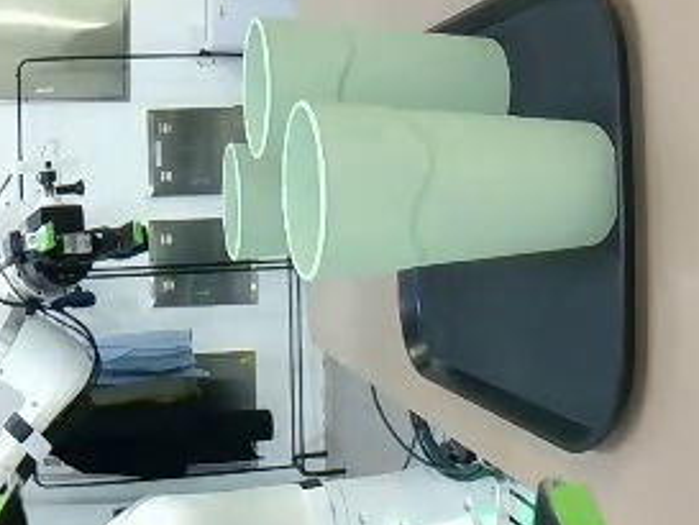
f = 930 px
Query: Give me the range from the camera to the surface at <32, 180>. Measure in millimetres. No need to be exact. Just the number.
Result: 989
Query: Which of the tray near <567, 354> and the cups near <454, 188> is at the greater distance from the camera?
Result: tray
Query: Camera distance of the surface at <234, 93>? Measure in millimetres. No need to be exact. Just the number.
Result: 4375
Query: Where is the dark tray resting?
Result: The dark tray is on the beige tabletop.
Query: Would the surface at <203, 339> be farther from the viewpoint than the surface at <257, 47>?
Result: yep
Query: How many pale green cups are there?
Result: Three
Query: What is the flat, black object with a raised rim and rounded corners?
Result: Tray
